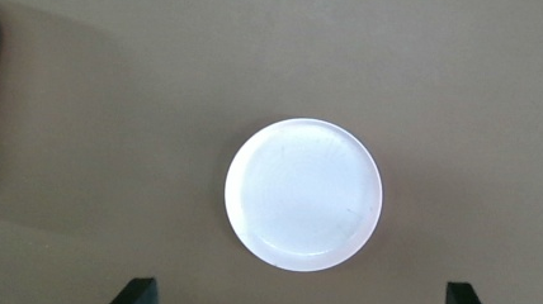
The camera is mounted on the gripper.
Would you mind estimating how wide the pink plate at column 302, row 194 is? roughly 18.7 cm
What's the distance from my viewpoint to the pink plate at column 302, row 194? roughly 59.6 cm
